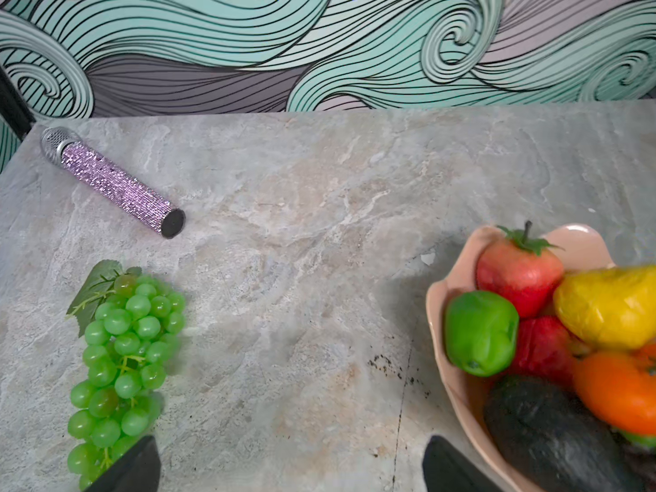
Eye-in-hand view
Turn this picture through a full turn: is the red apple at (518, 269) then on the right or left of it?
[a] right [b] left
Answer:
a
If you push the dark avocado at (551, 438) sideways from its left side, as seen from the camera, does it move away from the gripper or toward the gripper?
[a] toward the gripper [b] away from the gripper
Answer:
b
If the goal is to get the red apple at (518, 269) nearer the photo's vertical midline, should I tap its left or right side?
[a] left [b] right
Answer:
b
